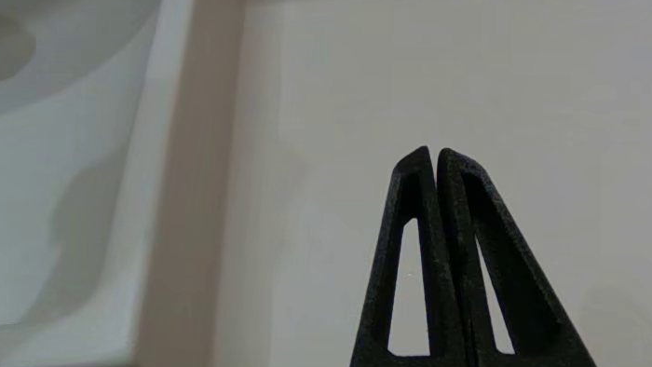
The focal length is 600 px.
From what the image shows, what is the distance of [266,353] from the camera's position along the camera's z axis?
234 mm

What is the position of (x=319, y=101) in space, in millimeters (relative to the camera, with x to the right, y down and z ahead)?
(-2, -42, 310)

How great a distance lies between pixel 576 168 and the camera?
0.263m

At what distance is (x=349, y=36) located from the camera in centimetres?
33.4

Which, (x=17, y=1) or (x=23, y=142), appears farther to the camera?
(x=17, y=1)

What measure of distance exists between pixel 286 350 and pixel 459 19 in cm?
20.4

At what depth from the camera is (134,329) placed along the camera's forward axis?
0.606ft

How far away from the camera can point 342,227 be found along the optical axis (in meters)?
0.264

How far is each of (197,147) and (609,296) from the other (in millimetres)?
179

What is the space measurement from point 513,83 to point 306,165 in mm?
113

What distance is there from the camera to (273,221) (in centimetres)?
27.1

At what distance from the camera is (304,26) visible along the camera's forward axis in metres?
0.345

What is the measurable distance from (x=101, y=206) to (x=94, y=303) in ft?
0.437

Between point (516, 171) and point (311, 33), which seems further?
point (311, 33)

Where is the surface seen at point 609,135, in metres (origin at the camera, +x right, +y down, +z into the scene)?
(0.134, -0.023, 0.270)

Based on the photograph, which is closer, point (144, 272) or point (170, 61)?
point (144, 272)

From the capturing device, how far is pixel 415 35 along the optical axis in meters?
0.327
